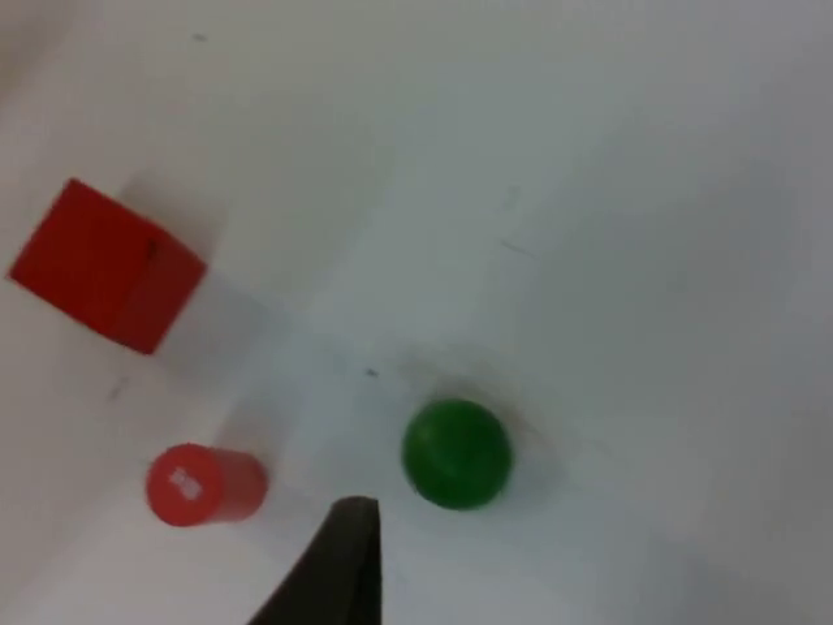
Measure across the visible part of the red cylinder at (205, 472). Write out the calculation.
True size ≈ 2.7 cm
Edge pixels: (202, 445), (211, 522)
Apparent size = sqrt((211 - 202)^2 + (522 - 445)^2) = 78 px
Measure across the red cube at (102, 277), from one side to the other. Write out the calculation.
True size ≈ 4.8 cm
Edge pixels: (76, 320), (141, 218)
Apparent size = sqrt((141 - 76)^2 + (320 - 218)^2) = 121 px
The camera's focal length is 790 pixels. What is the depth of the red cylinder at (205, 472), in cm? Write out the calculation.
Depth = focal length * true size / apparent size = 790 * 2.7 / 78 = 27.3 cm
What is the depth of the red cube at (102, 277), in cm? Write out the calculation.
Depth = focal length * true size / apparent size = 790 * 4.8 / 121 = 31.3 cm
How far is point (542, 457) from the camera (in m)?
0.338
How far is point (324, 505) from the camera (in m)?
0.339
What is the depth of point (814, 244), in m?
0.354
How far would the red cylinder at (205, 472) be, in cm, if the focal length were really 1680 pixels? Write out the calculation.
Depth = focal length * true size / apparent size = 1680 * 2.7 / 78 = 58.2 cm
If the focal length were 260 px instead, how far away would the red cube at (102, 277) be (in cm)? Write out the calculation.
Depth = focal length * true size / apparent size = 260 * 4.8 / 121 = 10.3 cm
